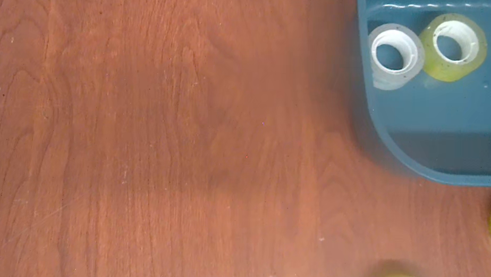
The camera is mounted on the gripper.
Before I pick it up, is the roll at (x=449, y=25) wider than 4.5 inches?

No.

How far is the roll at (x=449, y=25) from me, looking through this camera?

11.3 inches.

